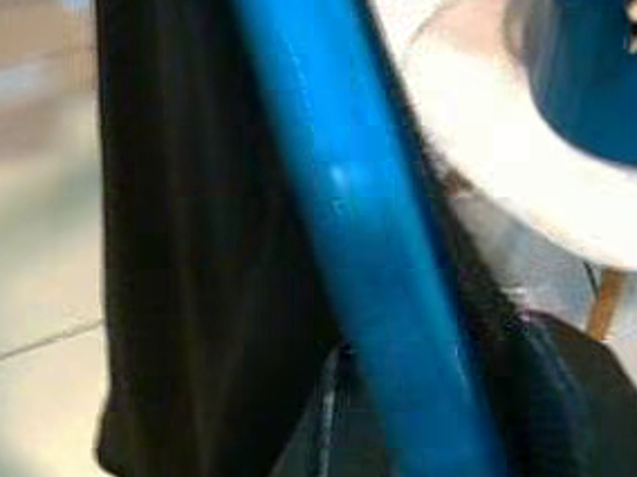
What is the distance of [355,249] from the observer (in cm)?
7.0

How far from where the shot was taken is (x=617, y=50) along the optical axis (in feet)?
2.33

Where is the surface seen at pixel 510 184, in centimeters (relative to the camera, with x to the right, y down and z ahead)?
(17.2, -4.9, 79.8)

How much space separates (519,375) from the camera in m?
0.09

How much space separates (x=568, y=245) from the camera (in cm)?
76.9

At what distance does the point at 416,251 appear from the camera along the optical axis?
7.0cm

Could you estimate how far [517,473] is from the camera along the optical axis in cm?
7.4

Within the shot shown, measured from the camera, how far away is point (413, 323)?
2.77 inches

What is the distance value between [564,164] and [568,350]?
74.4 centimetres

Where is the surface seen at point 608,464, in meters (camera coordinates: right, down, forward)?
(0.024, 0.018, 0.072)

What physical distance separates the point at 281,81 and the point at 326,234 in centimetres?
1.3

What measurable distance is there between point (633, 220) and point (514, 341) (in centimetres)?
72.6

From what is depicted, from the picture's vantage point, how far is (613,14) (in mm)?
698

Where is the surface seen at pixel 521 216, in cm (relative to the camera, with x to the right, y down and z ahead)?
(17.9, -2.1, 78.5)

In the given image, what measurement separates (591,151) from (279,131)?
0.76 m

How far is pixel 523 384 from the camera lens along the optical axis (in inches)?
3.38
